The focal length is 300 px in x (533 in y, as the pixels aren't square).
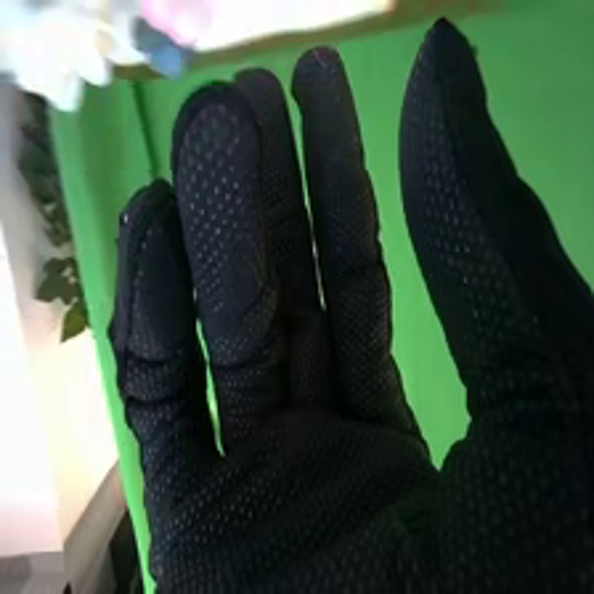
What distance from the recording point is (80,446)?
2.253m

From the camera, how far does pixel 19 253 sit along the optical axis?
1835mm

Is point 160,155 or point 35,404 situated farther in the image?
point 35,404

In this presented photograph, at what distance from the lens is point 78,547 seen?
2.211m

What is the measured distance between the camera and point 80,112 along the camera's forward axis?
2.290ft

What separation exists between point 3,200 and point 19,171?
0.147 m

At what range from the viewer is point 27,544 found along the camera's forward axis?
2.026m

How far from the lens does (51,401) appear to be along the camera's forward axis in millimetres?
2028

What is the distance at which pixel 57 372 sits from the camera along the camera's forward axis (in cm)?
206.3

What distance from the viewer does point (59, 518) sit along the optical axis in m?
2.074

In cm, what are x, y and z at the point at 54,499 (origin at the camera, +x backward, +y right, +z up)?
(-202.7, -167.6, -78.7)

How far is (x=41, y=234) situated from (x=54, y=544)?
1196 millimetres

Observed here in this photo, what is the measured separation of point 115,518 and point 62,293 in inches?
47.60

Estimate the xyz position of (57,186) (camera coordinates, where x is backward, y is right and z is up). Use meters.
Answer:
(-1.944, -1.591, 0.398)

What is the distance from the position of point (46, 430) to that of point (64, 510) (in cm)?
38.1

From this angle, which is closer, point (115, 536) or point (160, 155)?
point (160, 155)

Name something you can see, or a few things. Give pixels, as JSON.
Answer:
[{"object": "pink flower", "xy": [176, 17]}]
